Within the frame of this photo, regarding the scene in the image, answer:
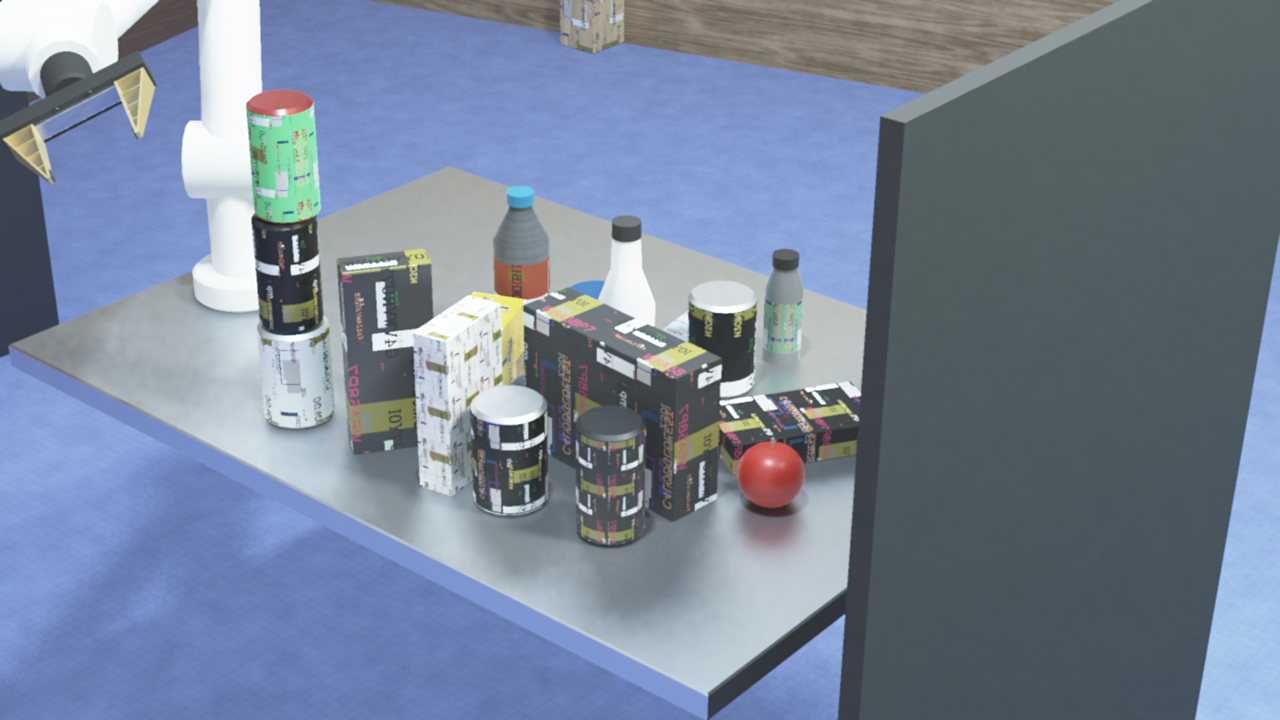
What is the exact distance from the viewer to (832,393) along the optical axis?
211.5cm

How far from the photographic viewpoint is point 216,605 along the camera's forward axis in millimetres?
2986

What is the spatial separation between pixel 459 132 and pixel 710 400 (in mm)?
2894

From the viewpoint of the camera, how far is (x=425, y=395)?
195.0 cm

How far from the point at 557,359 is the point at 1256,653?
4.595 feet

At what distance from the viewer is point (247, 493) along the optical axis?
3270mm

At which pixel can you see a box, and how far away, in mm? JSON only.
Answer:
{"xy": [382, 345], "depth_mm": 2012}

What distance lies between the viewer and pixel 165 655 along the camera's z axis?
2.874 metres

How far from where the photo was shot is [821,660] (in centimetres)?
288.1

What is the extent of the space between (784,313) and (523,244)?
298 mm

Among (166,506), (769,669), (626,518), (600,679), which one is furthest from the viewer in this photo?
(166,506)

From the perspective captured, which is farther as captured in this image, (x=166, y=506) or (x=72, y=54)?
(x=166, y=506)

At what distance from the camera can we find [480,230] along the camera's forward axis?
2567 mm

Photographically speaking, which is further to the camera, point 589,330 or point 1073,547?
point 589,330

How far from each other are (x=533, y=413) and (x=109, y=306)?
0.695m

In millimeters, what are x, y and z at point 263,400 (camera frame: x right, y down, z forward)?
(-398, 43, 2113)

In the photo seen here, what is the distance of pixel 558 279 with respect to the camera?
2439 millimetres

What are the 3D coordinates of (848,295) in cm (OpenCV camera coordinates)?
(41.2, -12.8, 395.6)
